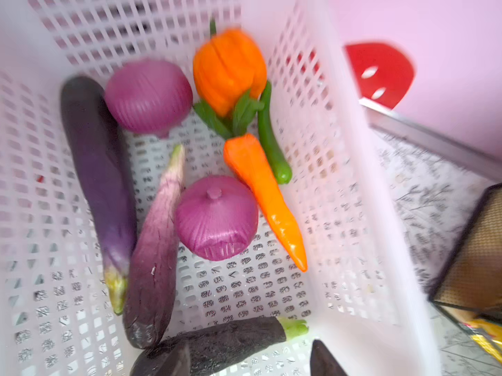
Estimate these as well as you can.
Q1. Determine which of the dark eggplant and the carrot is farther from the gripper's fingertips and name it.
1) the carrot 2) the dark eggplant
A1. 1)

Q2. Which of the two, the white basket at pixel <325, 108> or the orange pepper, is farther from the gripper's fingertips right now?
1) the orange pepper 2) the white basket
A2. 1)

